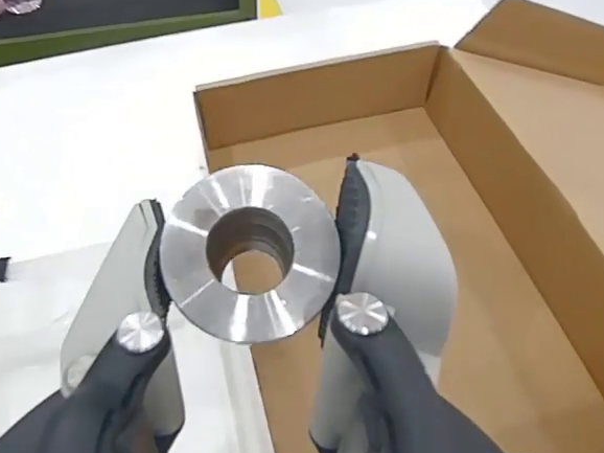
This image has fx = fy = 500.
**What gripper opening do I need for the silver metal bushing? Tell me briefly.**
Approximately 4.0 cm.

